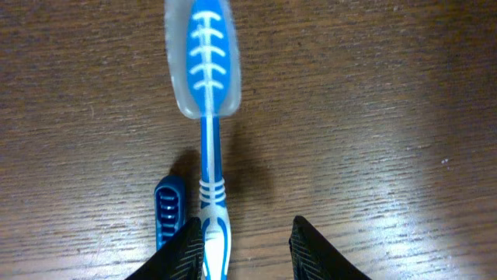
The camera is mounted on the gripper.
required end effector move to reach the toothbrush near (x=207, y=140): left by 1.4 cm, then up by 3.3 cm, then forward by 1.0 cm
